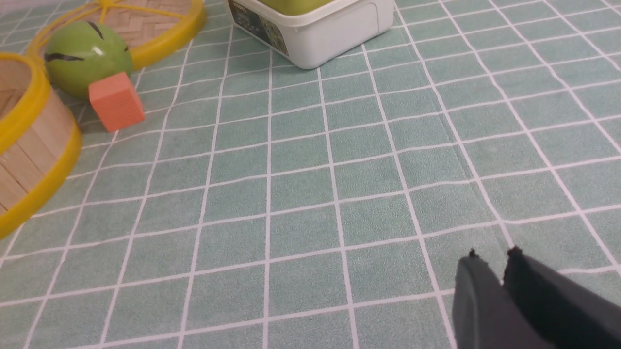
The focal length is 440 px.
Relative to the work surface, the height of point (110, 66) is 1.5 in.
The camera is 8.9 in above the work surface.
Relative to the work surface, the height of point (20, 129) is 2.2 in.
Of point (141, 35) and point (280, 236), point (280, 236) is lower.
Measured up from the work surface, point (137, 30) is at 1.1 in.
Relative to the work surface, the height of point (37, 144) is 1.5 in.
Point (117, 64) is 1.4 in above the work surface.
